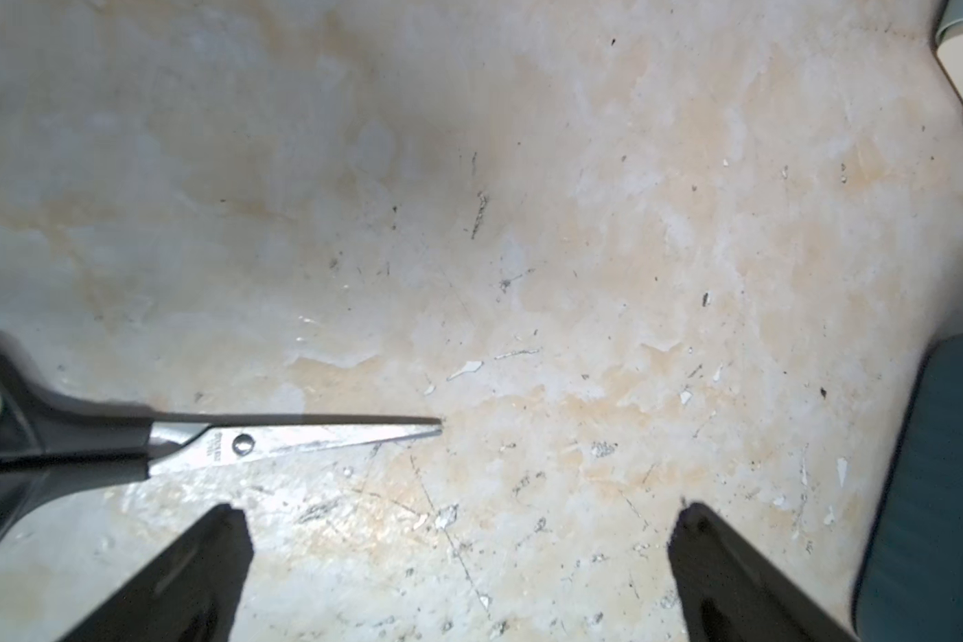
<question>In gripper-forward terms, how far away is the black-handled scissors from the tips (millimetres)? Format: JSON</question>
<answer>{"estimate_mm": 25}</answer>
<question>Relative to where the hand is now, is the black-handled scissors left or right? Format: JSON</question>
<answer>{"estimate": "left"}</answer>
